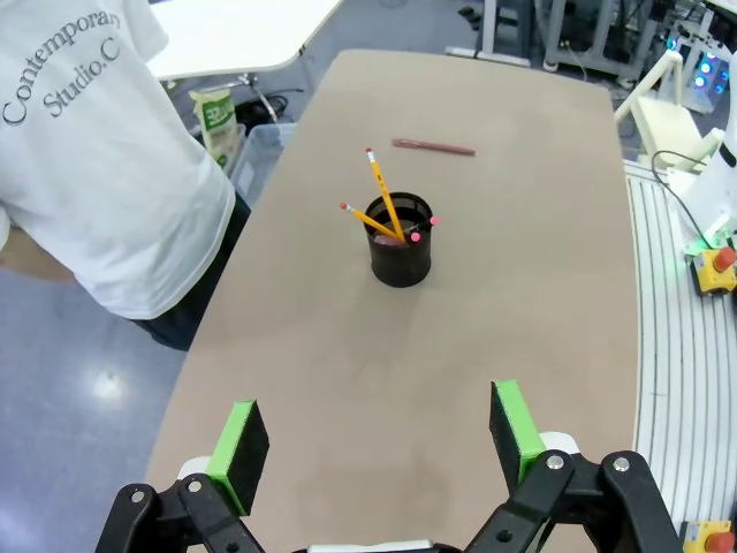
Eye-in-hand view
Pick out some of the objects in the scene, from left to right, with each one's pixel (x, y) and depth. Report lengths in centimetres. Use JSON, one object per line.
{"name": "white table", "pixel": [206, 37], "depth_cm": 99.5}
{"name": "green and white bag", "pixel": [214, 111], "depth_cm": 170.4}
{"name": "clear plastic bin", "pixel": [264, 145], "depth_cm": 195.0}
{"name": "black mesh pencil cup", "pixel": [408, 264], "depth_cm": 51.4}
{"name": "cream chair", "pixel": [660, 125], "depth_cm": 95.9}

